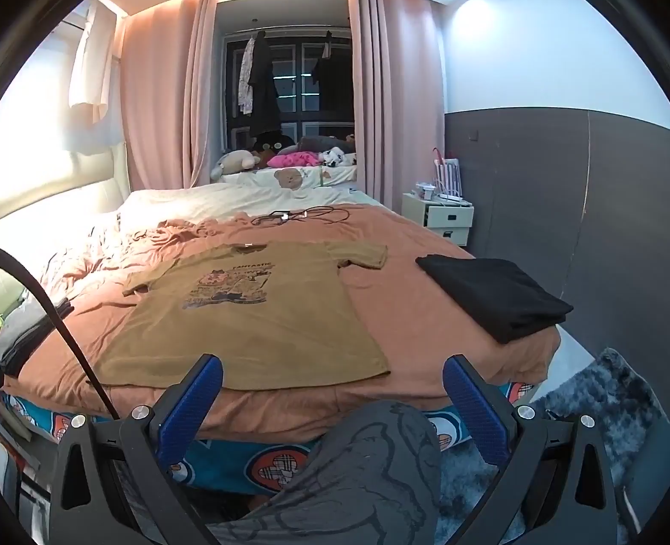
[request] Estimate the distance from the camera to point x=257, y=104. Answer in feet. Round it. Don't use digits.
[reply] Six feet
[request] What depth would a depth sensor at the camera report for point x=440, y=161 in feet? Round it. Don't use digits.
[reply] Six feet
[request] Farther one, point x=189, y=108 or point x=262, y=447?
[reply] Point x=189, y=108
[request] From where the camera sits, does point x=477, y=419 lie nearer than point x=272, y=469?
[reply] Yes
